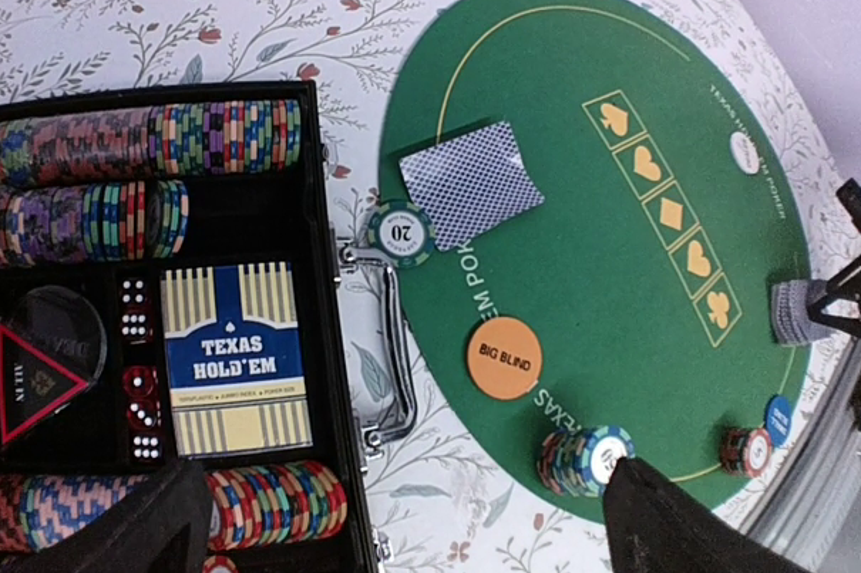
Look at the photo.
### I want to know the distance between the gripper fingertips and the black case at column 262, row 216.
18.2 centimeters

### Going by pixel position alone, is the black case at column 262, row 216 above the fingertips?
yes

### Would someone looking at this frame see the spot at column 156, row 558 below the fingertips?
yes

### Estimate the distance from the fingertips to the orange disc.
19.1 centimeters

